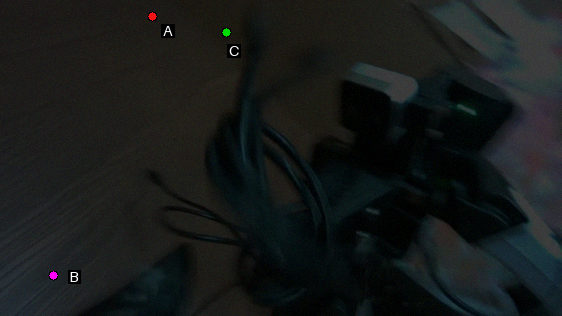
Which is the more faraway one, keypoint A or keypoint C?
keypoint C

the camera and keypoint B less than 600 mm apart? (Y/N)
Y

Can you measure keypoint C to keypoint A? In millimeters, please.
200

